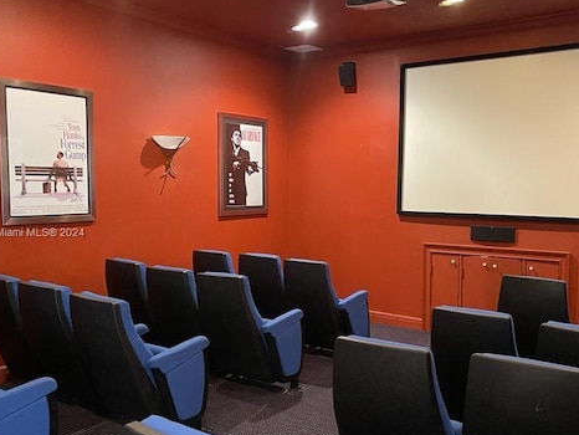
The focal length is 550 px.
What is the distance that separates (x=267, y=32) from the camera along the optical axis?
241 inches

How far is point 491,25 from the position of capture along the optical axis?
560cm

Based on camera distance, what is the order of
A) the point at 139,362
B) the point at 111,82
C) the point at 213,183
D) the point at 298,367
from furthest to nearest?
the point at 213,183 > the point at 111,82 > the point at 298,367 > the point at 139,362

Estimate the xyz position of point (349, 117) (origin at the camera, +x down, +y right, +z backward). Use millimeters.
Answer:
(-1209, 734, -6715)

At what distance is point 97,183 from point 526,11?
429 centimetres

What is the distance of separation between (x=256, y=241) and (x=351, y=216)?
119cm

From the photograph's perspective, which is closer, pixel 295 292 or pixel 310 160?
pixel 295 292

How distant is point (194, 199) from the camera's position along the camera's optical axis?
19.7ft

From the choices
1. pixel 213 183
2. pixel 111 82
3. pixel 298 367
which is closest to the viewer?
pixel 298 367

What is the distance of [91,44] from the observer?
16.6 feet

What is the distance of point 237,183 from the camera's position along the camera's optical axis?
6.50m

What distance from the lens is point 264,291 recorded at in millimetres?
4831

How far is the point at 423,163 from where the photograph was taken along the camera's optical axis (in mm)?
6149

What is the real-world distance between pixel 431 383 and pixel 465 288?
404cm

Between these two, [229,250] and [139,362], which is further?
[229,250]

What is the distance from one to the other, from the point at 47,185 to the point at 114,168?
0.67 metres

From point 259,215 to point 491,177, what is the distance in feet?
9.04

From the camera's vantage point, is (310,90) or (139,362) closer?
(139,362)

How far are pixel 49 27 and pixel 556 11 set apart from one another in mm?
4530

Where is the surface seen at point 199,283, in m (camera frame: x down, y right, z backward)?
(0.47, -0.64, -3.95)

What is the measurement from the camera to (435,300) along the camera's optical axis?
6.04 meters

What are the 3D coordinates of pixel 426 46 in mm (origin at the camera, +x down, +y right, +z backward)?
(-1883, 1518, -6091)

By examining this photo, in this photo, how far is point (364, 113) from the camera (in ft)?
21.6
